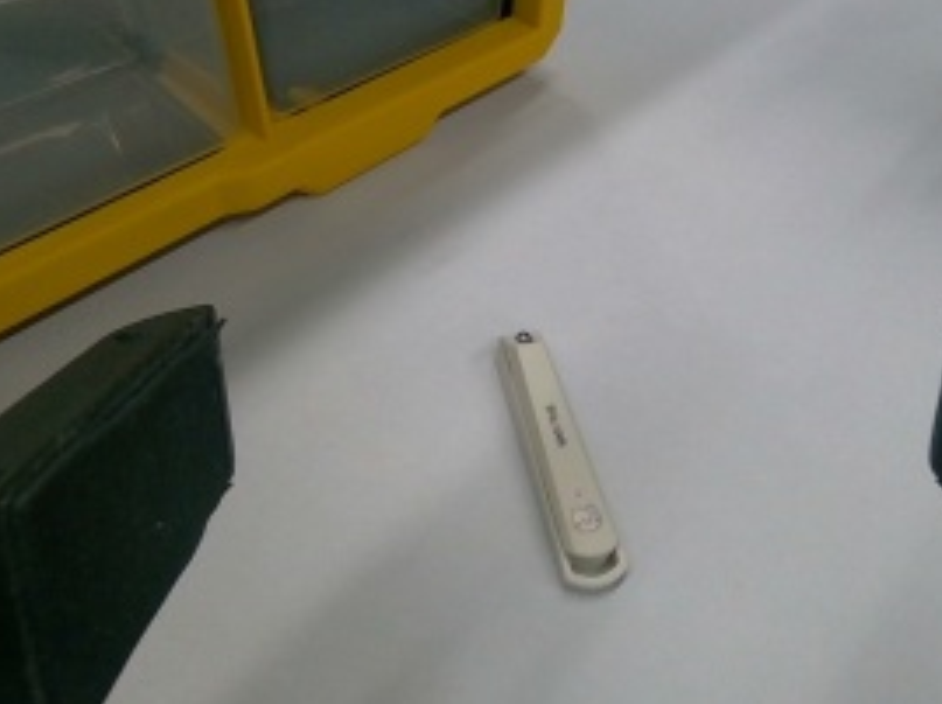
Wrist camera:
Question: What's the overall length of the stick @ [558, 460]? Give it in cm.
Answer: 6.9

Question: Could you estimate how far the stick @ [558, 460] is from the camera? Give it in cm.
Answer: 18.5

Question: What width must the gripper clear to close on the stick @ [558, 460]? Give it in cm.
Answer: 1.5

